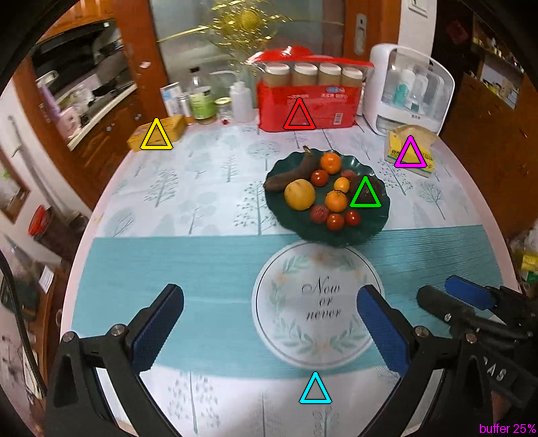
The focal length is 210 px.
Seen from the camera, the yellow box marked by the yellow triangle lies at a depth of 50.5 centimetres.
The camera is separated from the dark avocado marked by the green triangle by 32.0 centimetres.
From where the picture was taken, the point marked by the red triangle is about 46.3 centimetres away.
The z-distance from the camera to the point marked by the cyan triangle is 20.9 centimetres.
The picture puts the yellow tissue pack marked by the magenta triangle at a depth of 38.6 centimetres.
